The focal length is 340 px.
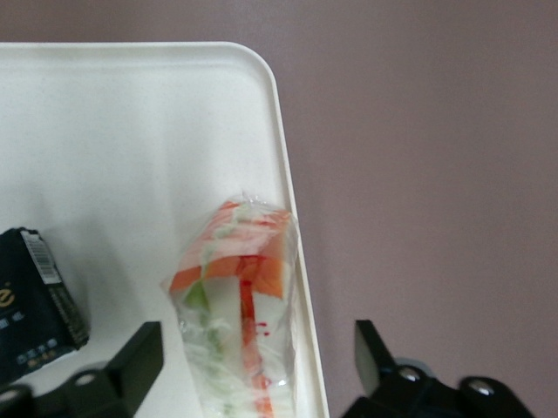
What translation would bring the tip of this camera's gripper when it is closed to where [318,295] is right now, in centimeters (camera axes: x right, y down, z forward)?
(3.5, 0.7, 8.0)

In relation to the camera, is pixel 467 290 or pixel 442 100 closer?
pixel 467 290

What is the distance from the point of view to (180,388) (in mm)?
206

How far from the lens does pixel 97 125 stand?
218mm

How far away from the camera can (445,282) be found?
0.846 feet

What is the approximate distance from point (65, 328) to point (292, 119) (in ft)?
0.634

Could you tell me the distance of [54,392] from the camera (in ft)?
0.310

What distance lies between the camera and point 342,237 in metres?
0.245

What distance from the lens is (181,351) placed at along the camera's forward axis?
0.685 feet

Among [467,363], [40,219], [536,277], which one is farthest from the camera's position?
[536,277]

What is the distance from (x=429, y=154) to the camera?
0.272 metres

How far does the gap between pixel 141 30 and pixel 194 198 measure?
128mm

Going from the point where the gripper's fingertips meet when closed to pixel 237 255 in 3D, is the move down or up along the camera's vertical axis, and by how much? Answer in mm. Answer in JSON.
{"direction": "up", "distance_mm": 34}

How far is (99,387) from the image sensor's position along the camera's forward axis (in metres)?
0.095

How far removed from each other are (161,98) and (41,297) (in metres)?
0.141

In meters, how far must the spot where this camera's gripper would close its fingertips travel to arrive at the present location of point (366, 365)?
0.056

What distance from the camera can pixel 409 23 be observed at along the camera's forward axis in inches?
11.36

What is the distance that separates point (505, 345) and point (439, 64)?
0.238m

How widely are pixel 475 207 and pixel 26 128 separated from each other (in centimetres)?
33.0

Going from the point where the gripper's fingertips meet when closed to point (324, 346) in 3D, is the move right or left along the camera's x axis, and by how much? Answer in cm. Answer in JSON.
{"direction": "right", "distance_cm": 3.9}

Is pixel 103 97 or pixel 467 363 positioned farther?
pixel 467 363

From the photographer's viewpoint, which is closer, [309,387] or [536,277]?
[309,387]

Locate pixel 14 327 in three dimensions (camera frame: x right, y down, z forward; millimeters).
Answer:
(-135, 60, 168)

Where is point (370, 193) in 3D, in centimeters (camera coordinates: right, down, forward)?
(6.6, -1.2, 25.5)

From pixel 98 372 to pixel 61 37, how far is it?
22.4cm

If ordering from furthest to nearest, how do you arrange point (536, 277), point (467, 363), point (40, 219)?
point (536, 277) > point (467, 363) > point (40, 219)

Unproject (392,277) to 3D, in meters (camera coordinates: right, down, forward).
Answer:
(0.082, 0.051, 0.249)
